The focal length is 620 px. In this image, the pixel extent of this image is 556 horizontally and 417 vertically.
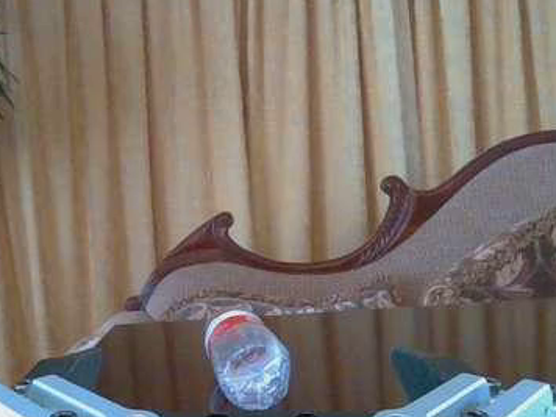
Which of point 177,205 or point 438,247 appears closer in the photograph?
point 438,247

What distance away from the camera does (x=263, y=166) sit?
257.2 centimetres

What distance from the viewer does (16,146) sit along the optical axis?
249.2 cm

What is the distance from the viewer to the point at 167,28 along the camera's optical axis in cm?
251.5

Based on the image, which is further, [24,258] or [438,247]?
[24,258]

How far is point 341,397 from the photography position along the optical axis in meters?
0.53

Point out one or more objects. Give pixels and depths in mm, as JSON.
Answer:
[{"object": "bottle", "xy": [249, 363], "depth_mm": 508}]

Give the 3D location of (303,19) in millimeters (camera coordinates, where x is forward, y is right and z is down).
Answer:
(2533, 100, -768)

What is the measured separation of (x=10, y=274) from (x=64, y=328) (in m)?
0.33

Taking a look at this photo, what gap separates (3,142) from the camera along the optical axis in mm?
2489

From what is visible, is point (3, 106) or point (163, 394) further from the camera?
point (3, 106)

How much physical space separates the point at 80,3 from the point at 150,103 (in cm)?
50.6

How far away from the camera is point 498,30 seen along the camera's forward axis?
260.4 cm

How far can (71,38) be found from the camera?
8.163 ft

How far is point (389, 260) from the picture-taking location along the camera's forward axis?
79.47 inches

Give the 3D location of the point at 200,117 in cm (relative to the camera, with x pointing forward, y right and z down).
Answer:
(253.8, -32.3, -37.4)

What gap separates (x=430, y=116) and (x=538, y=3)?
0.62 meters

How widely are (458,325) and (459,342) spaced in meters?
0.07
